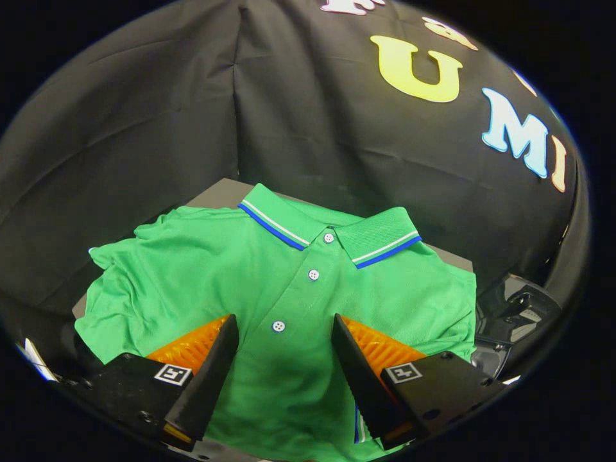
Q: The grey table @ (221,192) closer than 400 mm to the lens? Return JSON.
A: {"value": true}
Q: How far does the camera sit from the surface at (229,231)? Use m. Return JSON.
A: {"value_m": 0.192}
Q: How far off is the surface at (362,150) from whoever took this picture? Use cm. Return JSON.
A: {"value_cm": 65.2}
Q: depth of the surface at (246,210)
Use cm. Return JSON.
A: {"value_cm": 20.9}
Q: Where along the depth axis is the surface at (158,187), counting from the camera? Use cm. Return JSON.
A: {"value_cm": 51.2}
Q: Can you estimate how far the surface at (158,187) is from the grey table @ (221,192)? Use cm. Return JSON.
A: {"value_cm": 41.3}
